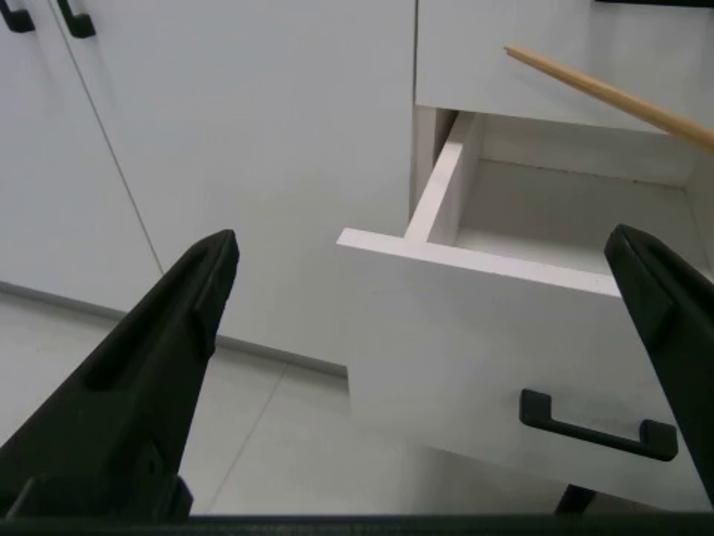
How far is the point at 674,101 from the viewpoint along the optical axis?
38.6 centimetres

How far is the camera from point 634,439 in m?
0.322

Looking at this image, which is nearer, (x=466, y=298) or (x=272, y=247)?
(x=466, y=298)

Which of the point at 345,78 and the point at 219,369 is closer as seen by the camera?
the point at 345,78

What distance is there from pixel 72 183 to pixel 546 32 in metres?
0.614

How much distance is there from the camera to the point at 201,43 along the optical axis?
0.495 metres

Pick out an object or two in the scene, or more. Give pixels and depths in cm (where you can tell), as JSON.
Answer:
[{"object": "drawer", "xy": [512, 285], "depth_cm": 28.8}, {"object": "chopstick", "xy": [615, 101]}]

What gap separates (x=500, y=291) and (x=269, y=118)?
333 mm

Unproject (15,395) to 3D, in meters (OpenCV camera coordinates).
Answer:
(-0.570, 0.214, 0.857)

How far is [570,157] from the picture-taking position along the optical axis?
64.7 centimetres

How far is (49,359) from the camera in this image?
89.8 cm

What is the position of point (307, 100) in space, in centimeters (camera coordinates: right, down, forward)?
(-5.0, -16.5, 49.4)

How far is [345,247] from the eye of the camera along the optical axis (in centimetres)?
31.5

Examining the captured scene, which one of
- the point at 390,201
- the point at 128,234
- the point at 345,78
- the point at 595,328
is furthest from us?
the point at 128,234

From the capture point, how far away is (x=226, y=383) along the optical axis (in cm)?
83.0

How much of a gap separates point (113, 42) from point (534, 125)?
1.627 feet

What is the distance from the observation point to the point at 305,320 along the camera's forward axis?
699 mm

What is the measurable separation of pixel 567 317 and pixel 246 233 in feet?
1.453
